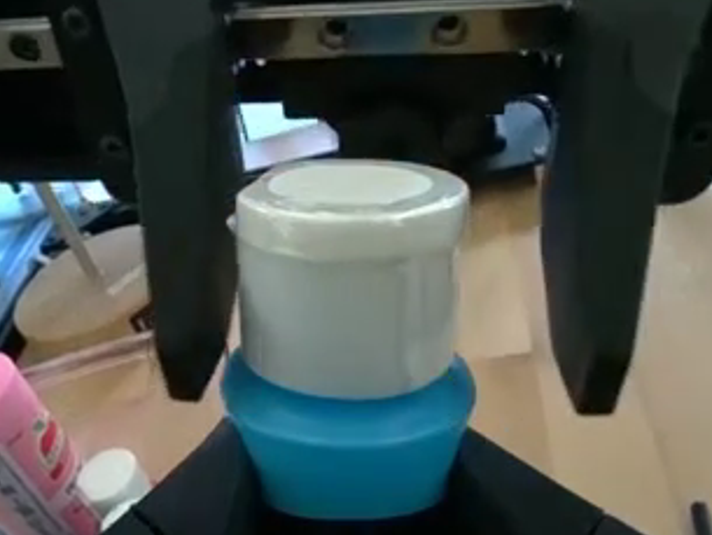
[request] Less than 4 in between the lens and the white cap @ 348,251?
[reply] Yes
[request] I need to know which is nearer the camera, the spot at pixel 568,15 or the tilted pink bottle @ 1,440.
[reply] The spot at pixel 568,15
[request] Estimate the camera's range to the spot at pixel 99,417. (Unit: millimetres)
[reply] 485 mm
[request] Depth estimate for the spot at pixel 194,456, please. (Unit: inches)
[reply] 3.5 in
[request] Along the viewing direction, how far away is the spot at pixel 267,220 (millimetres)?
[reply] 81 mm
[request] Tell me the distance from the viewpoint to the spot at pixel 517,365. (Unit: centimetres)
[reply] 43.0 cm
